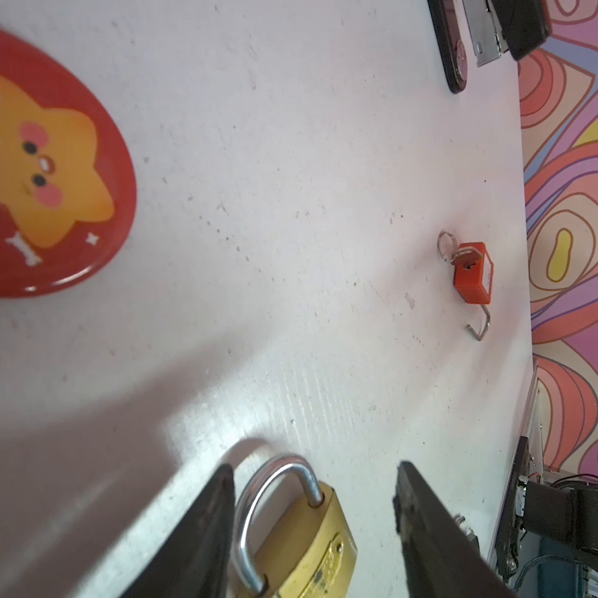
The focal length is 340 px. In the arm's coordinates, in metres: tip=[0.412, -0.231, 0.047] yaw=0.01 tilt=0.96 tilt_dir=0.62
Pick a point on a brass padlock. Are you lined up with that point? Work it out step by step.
Brass padlock: at (304, 561)
Spot straight below the gripper: (235, 452)
Gap right in the picture: about 0.019 m
Gap up in the picture: about -0.038 m
Picture right, in the arm's axes = (cos(yaw), sin(yaw)) = (cos(0.01), sin(0.01)) = (1.000, 0.010)
Picture up, in the arm's axes = (-sin(yaw), cos(yaw)) = (-0.010, 1.000)
Move = gap right * picture right + gap up * picture up = 0.019 * (1.000, 0.010) + (-0.038) * (-0.010, 1.000) = (0.019, -0.038) m
Goal = tip + move = (0.412, -0.231) + (0.019, -0.038) = (0.431, -0.269) m
Distance to move = sqrt(0.019^2 + (-0.038)^2) = 0.042 m
Lined up (within 0.02 m)? 0.042 >= 0.02, so no
